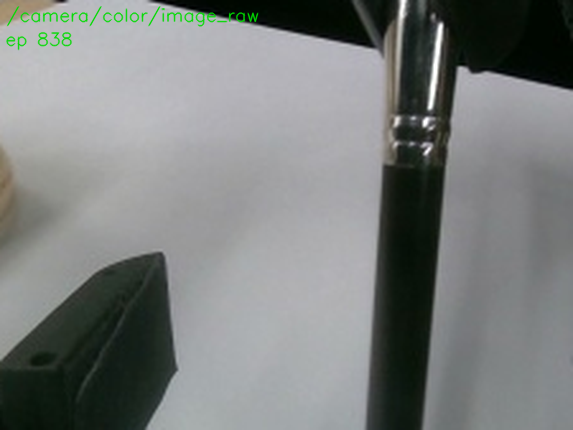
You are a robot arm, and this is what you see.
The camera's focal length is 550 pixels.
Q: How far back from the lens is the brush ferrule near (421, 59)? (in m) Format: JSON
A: {"estimate_m": 0.102}
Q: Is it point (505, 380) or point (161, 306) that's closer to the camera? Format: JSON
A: {"estimate": "point (161, 306)"}
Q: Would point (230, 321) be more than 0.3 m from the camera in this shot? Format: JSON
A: {"estimate": false}
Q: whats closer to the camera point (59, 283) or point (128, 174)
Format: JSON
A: {"estimate": "point (59, 283)"}
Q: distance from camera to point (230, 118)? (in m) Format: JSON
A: {"estimate_m": 0.373}
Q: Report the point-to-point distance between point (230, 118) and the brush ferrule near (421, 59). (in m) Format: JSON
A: {"estimate_m": 0.280}
